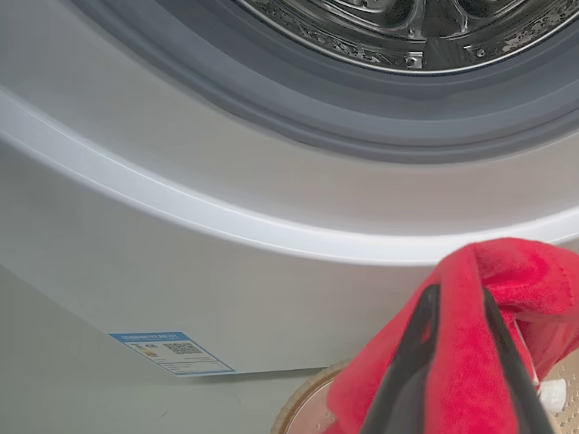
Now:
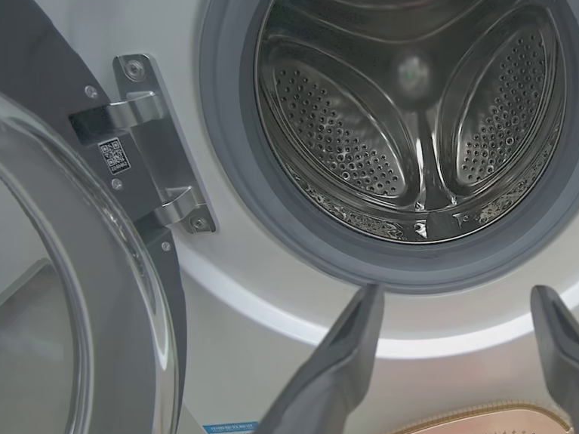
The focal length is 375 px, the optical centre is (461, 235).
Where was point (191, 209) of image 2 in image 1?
out of view
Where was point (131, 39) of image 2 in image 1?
out of view
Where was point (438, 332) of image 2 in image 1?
[434, 218]
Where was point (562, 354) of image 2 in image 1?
on the gripper
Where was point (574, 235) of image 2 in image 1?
out of view
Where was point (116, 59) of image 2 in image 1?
out of view
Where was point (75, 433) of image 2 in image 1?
out of view
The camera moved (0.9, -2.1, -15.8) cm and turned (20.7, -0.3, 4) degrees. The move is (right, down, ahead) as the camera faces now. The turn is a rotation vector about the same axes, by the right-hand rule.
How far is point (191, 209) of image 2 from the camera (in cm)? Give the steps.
Same point in image 1: out of view, so can't triangulate
Depth by eye ~ 29.7 cm
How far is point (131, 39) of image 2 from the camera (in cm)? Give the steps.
Same point in image 1: out of view, so can't triangulate
Depth by eye ~ 24.2 cm
